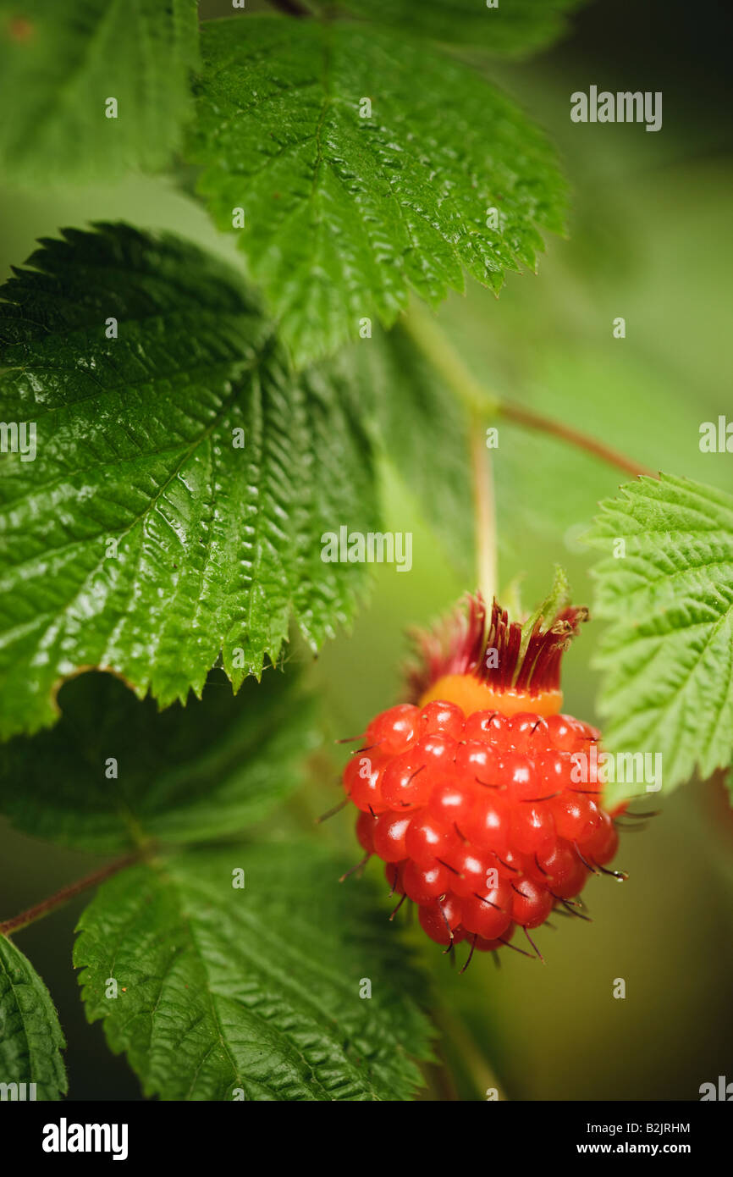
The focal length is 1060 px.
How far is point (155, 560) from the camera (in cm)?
7.4
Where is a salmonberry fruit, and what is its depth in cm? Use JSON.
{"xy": [485, 783], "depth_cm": 7.1}
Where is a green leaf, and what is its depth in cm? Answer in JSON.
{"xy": [364, 172], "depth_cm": 7.4}
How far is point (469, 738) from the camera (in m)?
0.074
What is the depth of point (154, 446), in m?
0.076
